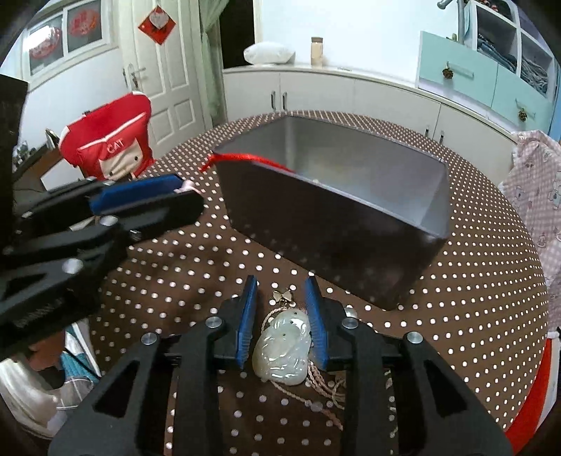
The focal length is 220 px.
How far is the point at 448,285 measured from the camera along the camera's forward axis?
4.86 inches

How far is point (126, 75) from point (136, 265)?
1.735 m

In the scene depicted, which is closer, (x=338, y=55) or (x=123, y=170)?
(x=123, y=170)

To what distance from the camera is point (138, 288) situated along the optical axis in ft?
0.430

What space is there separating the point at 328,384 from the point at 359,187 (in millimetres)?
153

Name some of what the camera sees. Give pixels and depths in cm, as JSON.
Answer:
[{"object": "pale jade pendant", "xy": [283, 349], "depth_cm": 9.8}, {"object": "dark box", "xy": [336, 218], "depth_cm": 9.8}]

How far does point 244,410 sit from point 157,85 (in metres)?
2.019

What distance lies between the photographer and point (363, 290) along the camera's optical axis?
0.120m

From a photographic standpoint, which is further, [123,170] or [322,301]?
[123,170]

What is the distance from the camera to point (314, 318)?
87 millimetres

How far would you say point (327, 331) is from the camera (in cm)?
7.5

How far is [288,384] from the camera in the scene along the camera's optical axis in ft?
0.288

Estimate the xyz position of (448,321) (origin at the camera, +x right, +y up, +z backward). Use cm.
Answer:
(11.5, -6.2, -10.4)

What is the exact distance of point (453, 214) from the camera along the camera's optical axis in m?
0.177

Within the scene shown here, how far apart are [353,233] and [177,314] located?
0.376 ft

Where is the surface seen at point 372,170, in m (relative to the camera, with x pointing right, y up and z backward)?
(0.076, 0.048, -0.161)

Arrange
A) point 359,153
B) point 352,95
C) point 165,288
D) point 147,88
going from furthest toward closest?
point 147,88 > point 352,95 > point 359,153 > point 165,288

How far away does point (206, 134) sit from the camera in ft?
1.075
